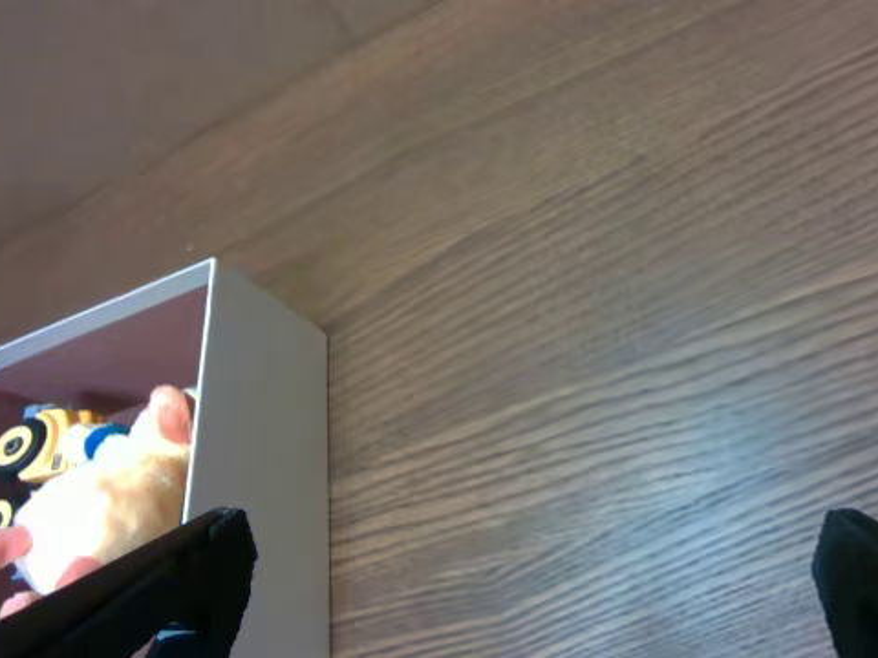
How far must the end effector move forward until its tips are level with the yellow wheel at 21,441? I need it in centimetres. Approximately 20.1 cm
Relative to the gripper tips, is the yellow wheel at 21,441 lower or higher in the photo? Higher
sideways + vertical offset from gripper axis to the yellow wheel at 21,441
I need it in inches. Left by 11.3 in, down by 5.0 in
